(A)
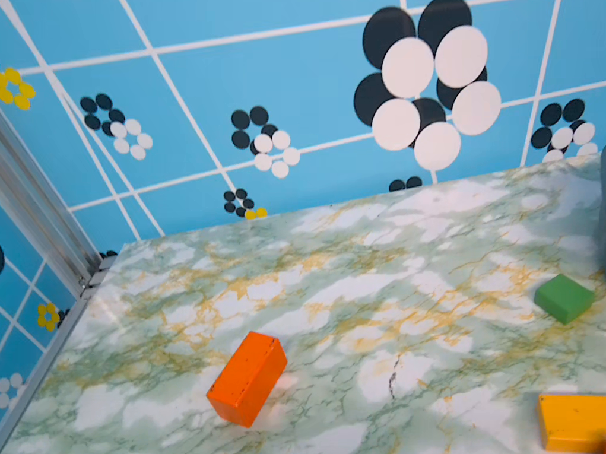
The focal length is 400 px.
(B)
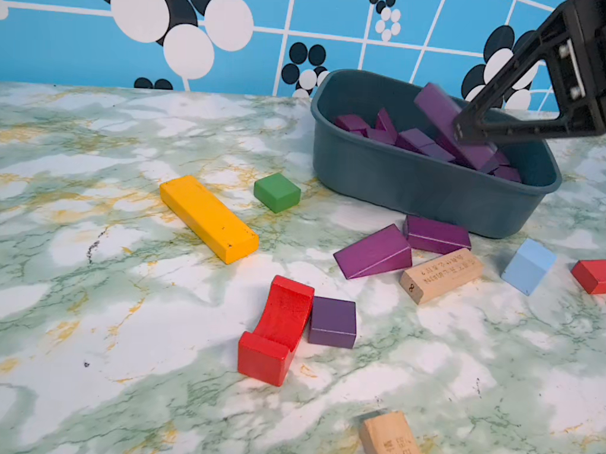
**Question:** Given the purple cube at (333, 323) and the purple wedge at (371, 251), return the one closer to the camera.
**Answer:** The purple cube.

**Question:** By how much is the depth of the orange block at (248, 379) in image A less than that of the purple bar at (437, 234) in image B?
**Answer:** 75 mm.

